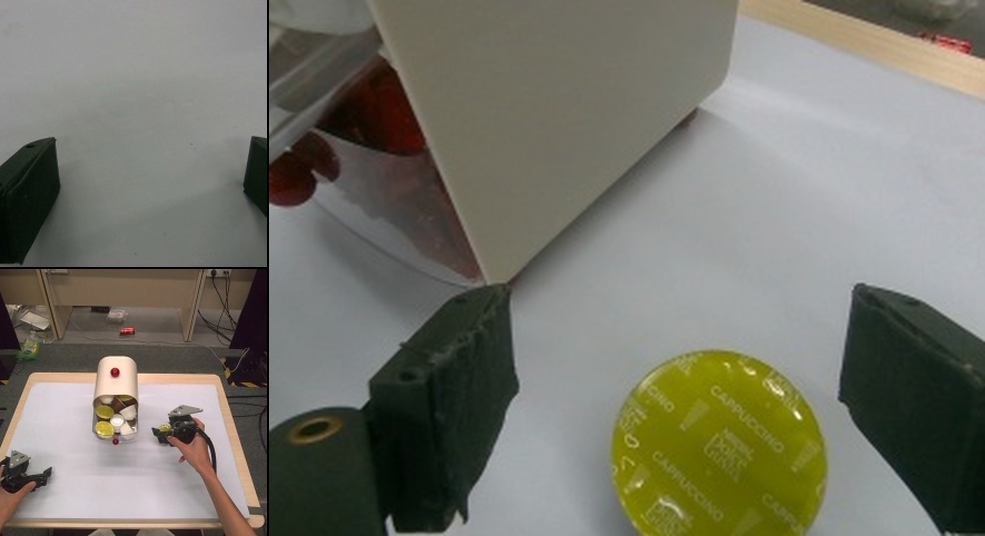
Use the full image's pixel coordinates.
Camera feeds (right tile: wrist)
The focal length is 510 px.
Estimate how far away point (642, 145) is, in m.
0.212
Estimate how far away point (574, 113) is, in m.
0.163
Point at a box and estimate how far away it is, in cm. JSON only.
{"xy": [570, 115], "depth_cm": 16.1}
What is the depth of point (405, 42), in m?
0.104
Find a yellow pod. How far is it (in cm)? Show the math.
Pixel: (721, 455)
Edge pixels: (611, 455), (825, 455)
Span in pixels = 825 - 611 = 214 px
True span ≈ 5.3 cm
Depth = focal length * true span / span in pixels = 510 * 5.3 / 214 = 12.6 cm
